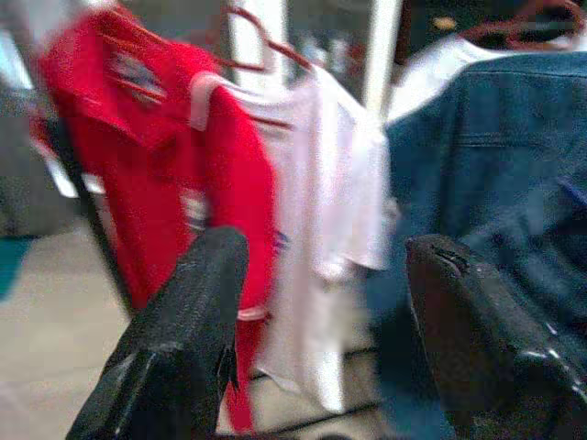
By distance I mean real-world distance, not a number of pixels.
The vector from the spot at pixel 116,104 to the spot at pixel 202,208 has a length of 14 centimetres.
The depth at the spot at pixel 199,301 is 7 centimetres.
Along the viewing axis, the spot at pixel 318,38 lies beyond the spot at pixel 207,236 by 90 centimetres.
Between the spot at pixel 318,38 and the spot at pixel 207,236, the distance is 103 centimetres.
